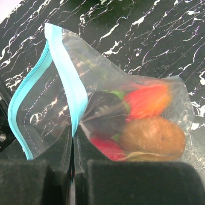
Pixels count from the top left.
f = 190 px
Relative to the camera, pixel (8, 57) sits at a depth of 52 centimetres.
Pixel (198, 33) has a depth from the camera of 39 centimetres.
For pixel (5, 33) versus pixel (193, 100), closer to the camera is pixel (193, 100).
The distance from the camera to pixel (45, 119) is 41 centimetres.
